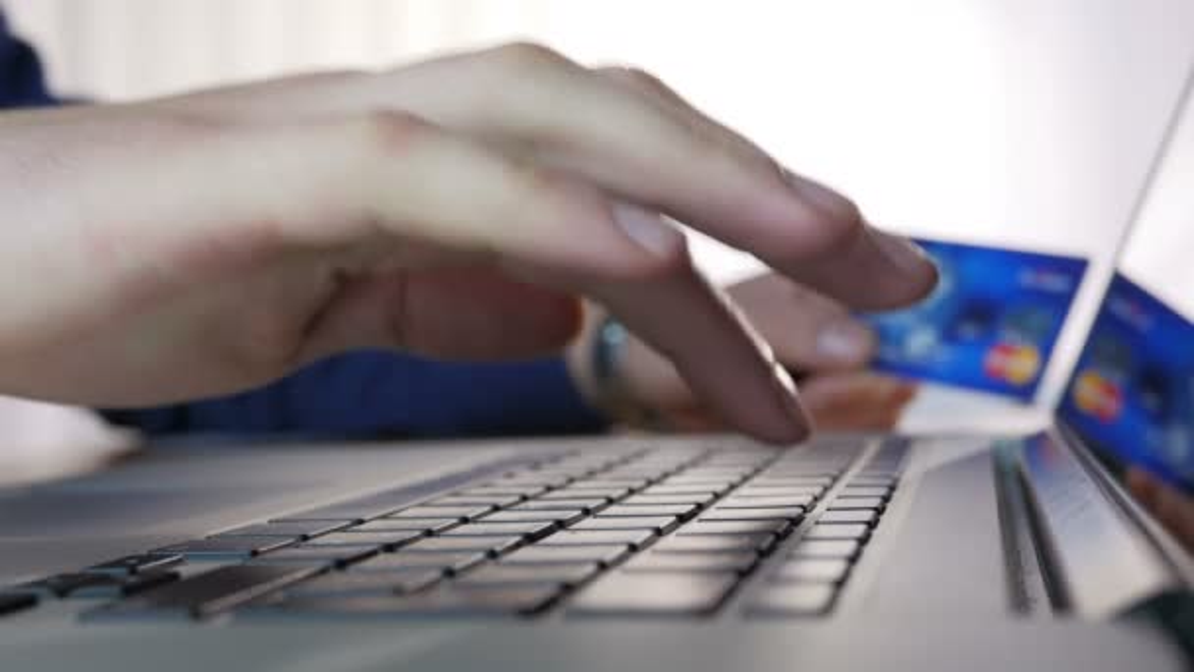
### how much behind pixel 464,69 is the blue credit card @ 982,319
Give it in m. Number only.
0.203

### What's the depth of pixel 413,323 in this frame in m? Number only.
0.443

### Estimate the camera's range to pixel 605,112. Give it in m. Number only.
0.324

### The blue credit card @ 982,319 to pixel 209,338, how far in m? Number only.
0.223

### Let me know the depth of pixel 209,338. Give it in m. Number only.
0.398

